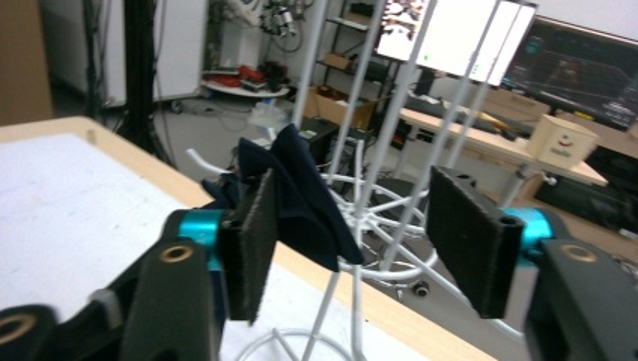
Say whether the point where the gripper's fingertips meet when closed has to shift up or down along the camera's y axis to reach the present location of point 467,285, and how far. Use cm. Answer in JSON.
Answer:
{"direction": "down", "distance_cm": 2.1}

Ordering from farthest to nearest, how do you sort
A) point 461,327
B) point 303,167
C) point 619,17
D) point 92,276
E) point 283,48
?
point 283,48, point 619,17, point 461,327, point 92,276, point 303,167

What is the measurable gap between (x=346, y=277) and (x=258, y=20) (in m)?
2.71

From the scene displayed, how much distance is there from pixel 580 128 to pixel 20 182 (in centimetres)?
156.1

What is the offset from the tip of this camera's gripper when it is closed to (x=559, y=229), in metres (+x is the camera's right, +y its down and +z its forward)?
(0.045, 0.005, -0.040)

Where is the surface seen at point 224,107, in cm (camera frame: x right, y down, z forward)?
(-78.4, -60.0, 271.1)

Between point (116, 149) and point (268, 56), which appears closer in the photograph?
point (116, 149)

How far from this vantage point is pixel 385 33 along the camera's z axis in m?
1.52

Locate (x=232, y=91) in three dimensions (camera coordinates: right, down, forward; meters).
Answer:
(-0.726, -0.741, 2.725)

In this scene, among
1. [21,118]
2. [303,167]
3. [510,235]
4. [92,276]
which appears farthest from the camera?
[21,118]

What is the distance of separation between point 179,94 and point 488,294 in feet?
8.65

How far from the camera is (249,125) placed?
250.8 centimetres

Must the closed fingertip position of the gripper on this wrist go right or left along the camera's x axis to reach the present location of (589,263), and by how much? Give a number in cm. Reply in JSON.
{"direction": "right", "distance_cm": 4.1}

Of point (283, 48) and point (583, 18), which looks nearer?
point (583, 18)

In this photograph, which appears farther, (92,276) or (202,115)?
(202,115)

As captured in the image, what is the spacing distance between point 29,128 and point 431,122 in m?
1.22

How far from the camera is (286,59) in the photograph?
133.80 inches

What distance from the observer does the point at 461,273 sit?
0.283ft

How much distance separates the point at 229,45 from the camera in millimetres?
2883

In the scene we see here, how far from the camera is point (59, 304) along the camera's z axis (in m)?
0.31

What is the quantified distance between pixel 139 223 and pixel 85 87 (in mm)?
2019

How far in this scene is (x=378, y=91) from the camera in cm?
296.3

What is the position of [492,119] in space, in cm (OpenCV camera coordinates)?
(80.5, -28.0, 151.2)

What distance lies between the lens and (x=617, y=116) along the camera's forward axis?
1.34 m

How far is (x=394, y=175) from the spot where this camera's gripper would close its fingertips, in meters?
1.76

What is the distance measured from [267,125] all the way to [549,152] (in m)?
1.89

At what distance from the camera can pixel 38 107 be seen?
1652 millimetres
